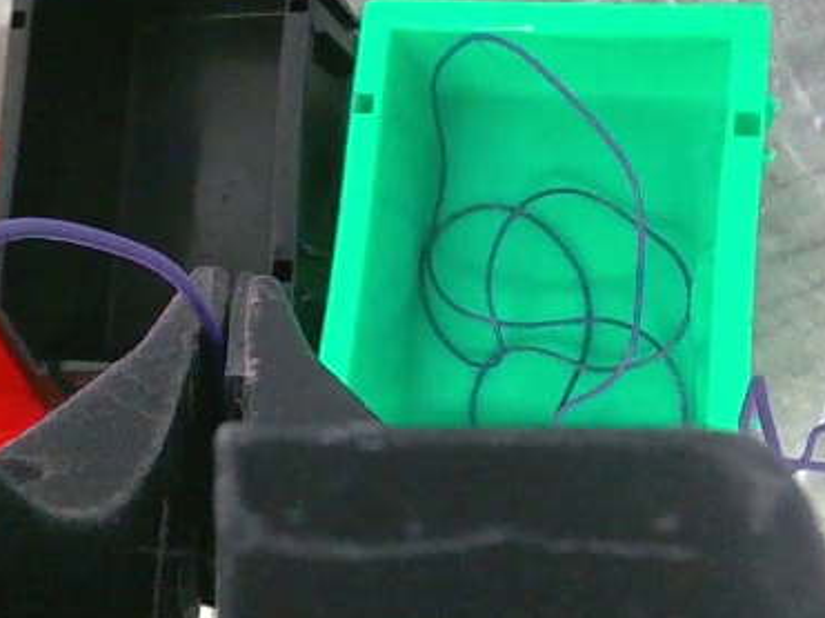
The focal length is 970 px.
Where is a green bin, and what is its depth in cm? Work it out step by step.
Pixel: (532, 18)
Endpoints: (338, 210), (759, 217)
Size in pixels = sqrt((759 - 338)^2 + (217 - 210)^2) = 421 px
Real size: about 11.9 cm
Depth = focal length * real size / size in pixels = 970 * 11.9 / 421 = 27.4 cm
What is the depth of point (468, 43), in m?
0.303
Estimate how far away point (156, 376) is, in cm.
9.9
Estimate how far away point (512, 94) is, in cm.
36.0
